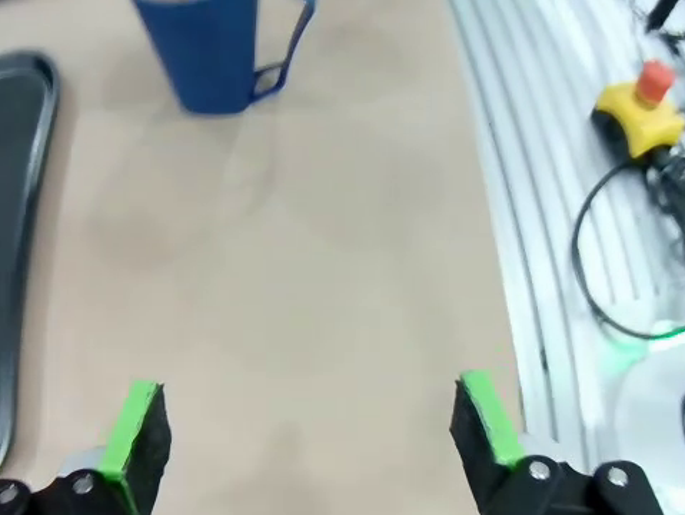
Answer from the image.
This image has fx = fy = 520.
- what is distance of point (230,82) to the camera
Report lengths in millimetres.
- 307 millimetres
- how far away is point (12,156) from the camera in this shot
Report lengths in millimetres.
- 317 millimetres
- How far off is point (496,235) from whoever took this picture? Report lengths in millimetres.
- 321 millimetres
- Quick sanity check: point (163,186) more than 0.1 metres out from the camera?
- Yes
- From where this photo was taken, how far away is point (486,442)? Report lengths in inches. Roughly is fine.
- 4 inches
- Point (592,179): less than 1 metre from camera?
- Yes
